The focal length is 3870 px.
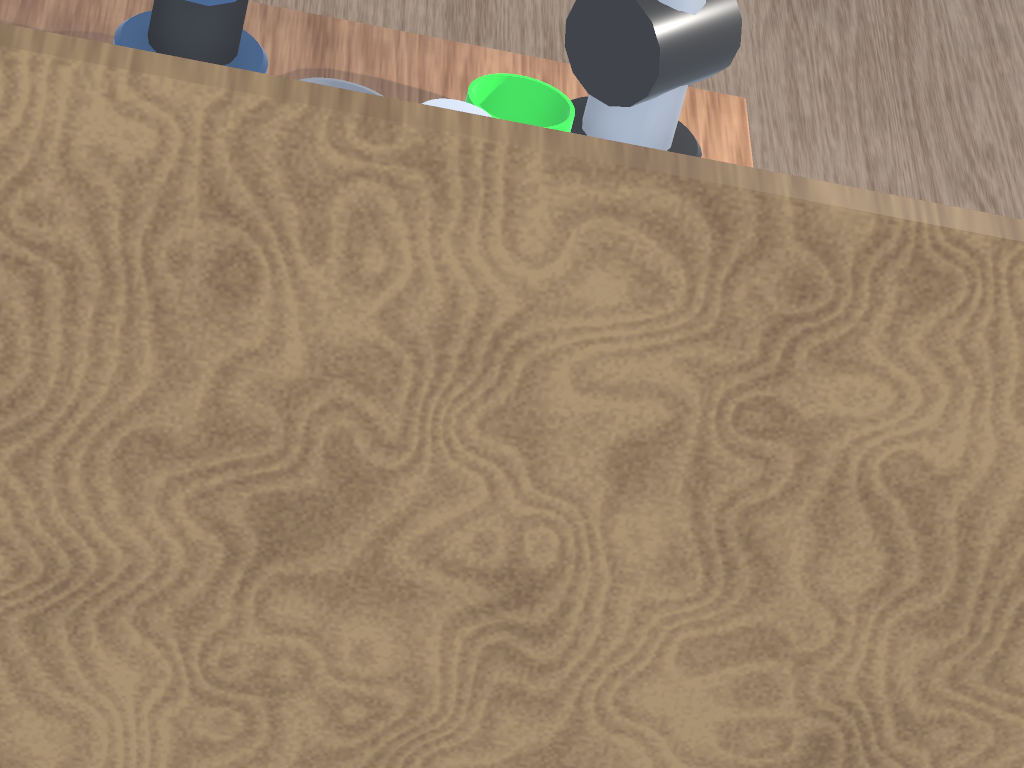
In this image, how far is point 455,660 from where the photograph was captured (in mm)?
1802

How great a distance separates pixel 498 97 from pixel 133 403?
3.029 ft

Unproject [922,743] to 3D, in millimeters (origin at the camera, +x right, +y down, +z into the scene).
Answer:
(194, 170, 1829)

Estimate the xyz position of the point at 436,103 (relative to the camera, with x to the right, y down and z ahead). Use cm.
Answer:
(-4.2, -15.7, 216.5)

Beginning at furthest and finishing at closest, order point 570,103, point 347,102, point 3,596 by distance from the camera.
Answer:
point 570,103
point 3,596
point 347,102

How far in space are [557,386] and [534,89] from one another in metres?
0.910

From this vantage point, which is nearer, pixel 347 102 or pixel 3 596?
pixel 347 102

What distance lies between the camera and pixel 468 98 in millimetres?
2568

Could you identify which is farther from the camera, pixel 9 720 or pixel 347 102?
pixel 9 720

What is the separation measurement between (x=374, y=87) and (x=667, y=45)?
0.829 ft

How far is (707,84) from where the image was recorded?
4.925m

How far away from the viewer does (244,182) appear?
5.458 ft

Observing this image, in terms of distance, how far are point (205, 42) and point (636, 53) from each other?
0.297 meters

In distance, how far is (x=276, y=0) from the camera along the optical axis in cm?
485.9

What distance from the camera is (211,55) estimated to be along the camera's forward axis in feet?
8.779

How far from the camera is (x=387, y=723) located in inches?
71.70

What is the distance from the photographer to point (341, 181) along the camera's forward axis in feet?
5.457

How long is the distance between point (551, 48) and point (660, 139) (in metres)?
2.220

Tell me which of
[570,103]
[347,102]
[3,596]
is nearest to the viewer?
[347,102]

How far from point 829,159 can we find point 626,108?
7.097 ft

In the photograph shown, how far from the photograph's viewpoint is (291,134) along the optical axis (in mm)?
1651

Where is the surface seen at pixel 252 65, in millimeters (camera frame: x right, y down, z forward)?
(-181, -222, 2697)
